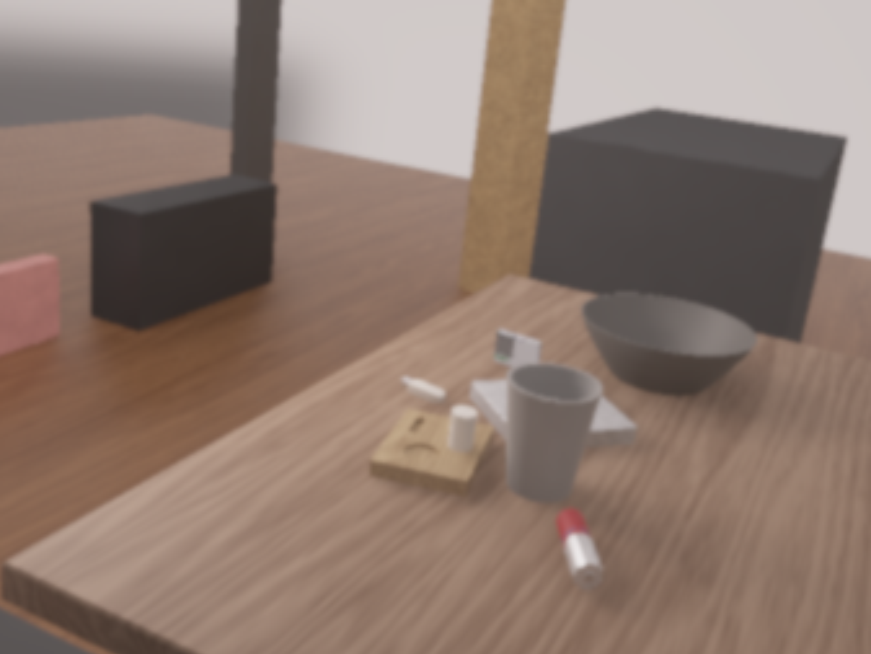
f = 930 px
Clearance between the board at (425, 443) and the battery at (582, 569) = 77 mm
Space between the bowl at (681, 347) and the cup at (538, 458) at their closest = 182 mm
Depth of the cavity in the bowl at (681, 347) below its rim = 58 mm
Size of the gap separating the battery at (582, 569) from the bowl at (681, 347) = 271 mm
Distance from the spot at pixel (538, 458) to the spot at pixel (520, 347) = 280 mm
